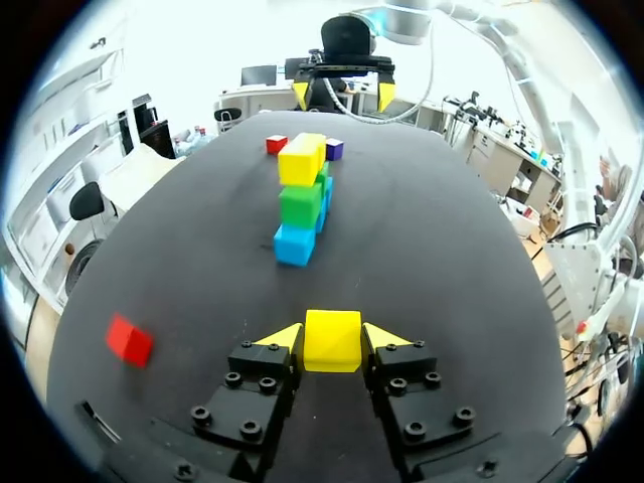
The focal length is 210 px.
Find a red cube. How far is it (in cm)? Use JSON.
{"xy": [276, 141], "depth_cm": 34.7}
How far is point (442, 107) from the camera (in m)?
1.923
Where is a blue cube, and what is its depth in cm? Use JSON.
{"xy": [294, 244], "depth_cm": 17.8}
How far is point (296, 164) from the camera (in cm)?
16.8
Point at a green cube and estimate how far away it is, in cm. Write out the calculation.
Pixel: (300, 201)
Opposite edges: (299, 186), (303, 228)
Span in pixels = sqrt((303 - 299)^2 + (228 - 186)^2) = 42 px
Physical span ≈ 3.7 cm
Distance = focal length * physical span / span in pixels = 210 * 3.7 / 42 = 18.5 cm
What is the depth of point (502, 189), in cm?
152.1
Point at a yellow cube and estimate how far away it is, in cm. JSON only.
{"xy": [332, 331], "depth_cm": 10.6}
